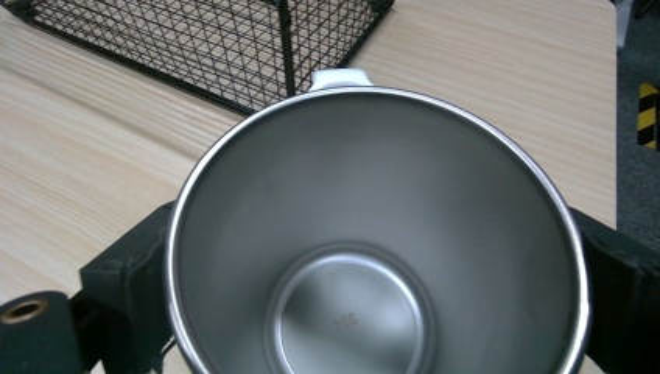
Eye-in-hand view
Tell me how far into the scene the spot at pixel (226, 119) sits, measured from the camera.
It's 0.256 m away.

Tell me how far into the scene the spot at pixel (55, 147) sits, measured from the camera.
It's 0.239 m away.

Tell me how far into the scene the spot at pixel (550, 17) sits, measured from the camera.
It's 0.340 m away.

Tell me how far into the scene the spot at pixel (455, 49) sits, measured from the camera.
It's 0.308 m away.

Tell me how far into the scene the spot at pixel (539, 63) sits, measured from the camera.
It's 0.300 m away.

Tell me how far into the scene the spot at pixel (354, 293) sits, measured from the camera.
It's 0.100 m away.

